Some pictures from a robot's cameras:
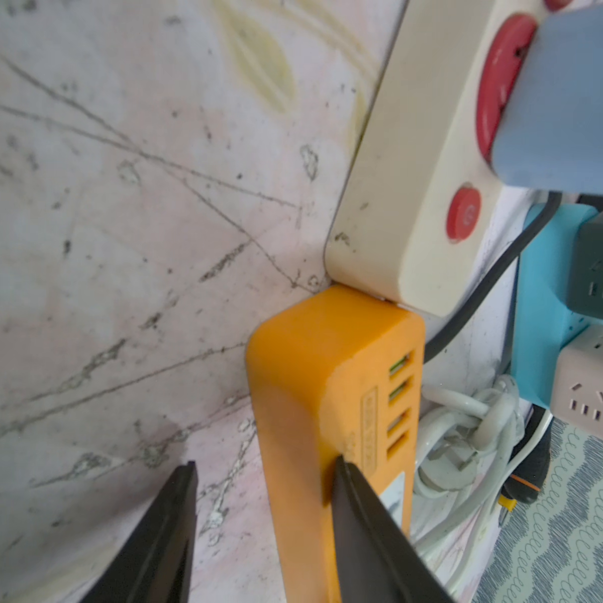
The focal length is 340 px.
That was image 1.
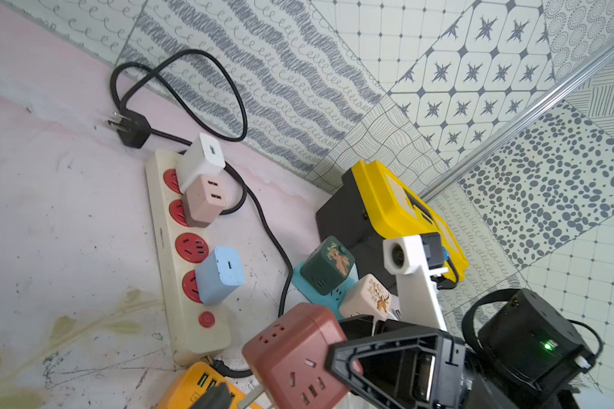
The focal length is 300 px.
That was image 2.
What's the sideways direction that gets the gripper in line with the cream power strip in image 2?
left
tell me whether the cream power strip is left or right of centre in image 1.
right
